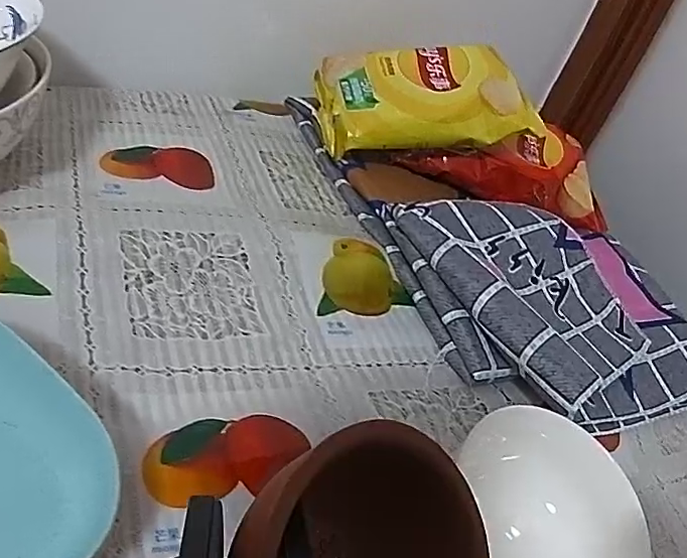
Q1. Does this frame include the folded grey checked cloth? Format: JSON
A1. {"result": true}

Q2. How much distance separates the camera from the white bowl at 562,535 (inches)? Format: JSON
A2. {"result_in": 12.1}

Q3. Quick one: depth of the brown bowl at 381,545 (inches)? Format: JSON
A3. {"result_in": 5.1}

